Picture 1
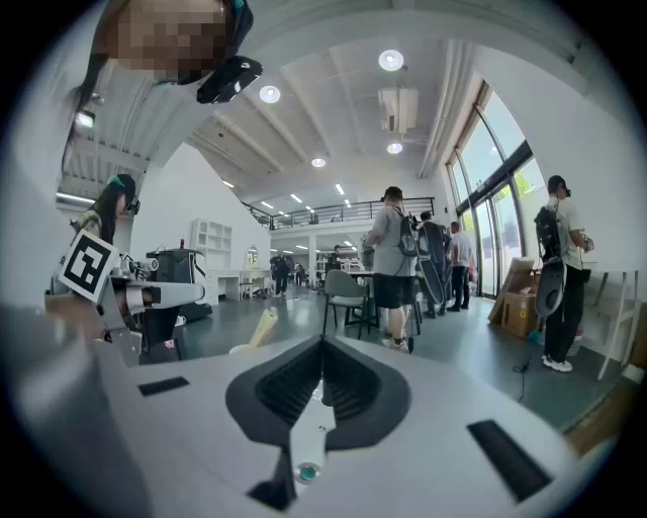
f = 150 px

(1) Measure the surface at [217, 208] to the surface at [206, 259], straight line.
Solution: roughly 1.33 metres
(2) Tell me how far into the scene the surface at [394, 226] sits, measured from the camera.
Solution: About 1.31 metres from the camera.
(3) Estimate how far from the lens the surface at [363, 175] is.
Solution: The depth is 6.49 metres.
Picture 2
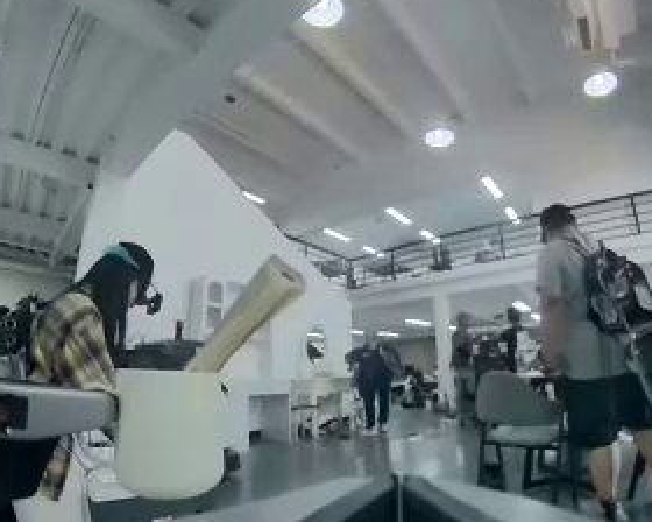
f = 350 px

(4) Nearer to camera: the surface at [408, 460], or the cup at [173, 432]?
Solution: Closer: the cup at [173, 432]
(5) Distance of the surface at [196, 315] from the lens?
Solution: Around 3.84 metres.
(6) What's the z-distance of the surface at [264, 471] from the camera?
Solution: The surface at [264, 471] sits about 2.67 metres away.
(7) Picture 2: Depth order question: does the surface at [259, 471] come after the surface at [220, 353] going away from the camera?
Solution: yes
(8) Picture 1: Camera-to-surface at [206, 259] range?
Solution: I'd estimate 2.94 metres.
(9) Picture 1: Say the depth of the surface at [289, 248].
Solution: The surface at [289, 248] sits about 7.49 metres away.
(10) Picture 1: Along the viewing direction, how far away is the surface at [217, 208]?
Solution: Around 3.29 metres.
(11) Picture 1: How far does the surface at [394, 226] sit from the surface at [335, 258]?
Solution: Estimated: 3.41 metres.
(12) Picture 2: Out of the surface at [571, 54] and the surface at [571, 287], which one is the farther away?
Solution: My answer is the surface at [571, 54].
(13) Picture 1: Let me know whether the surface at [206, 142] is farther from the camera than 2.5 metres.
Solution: yes
